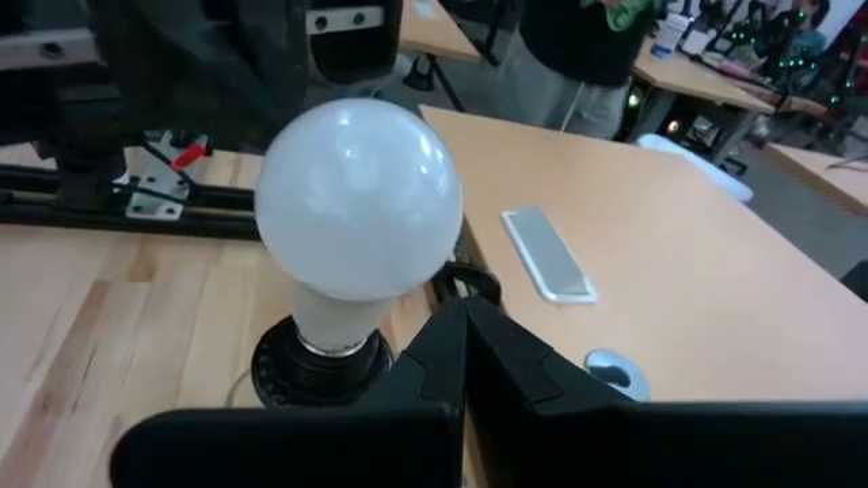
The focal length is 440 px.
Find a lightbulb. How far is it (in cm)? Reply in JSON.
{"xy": [360, 210], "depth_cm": 11.8}
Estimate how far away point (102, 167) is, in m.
0.425
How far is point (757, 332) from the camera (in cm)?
61.1
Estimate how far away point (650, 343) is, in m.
0.531
